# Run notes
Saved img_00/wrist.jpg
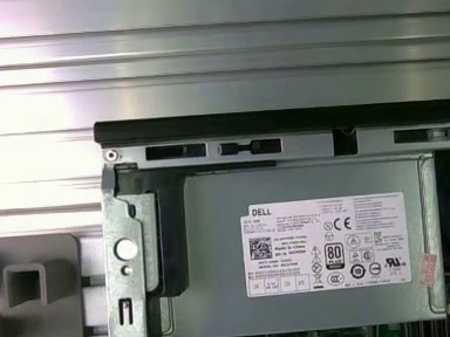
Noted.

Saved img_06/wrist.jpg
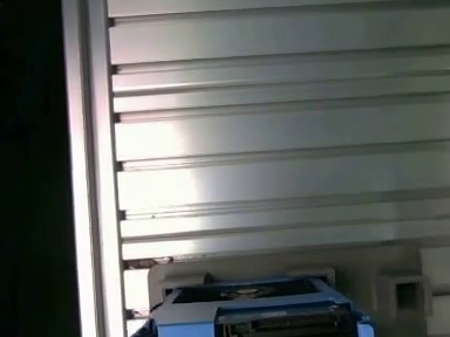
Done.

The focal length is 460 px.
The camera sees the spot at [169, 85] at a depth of 38.6 cm.
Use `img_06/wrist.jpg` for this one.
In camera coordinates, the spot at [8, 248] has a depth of 119.8 cm.
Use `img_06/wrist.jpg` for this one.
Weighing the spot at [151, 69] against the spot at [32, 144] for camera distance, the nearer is the spot at [151, 69].
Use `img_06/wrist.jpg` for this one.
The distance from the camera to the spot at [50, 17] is 126.8 cm.
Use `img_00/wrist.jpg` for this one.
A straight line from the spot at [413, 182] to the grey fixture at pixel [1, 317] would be 32.4 cm long.
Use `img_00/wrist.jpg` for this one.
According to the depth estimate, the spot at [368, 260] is 21.2 cm from the camera.
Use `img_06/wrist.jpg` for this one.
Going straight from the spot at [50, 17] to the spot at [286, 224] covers 112.1 cm.
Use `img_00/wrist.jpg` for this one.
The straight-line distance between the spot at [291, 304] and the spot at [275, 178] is 5.9 cm.
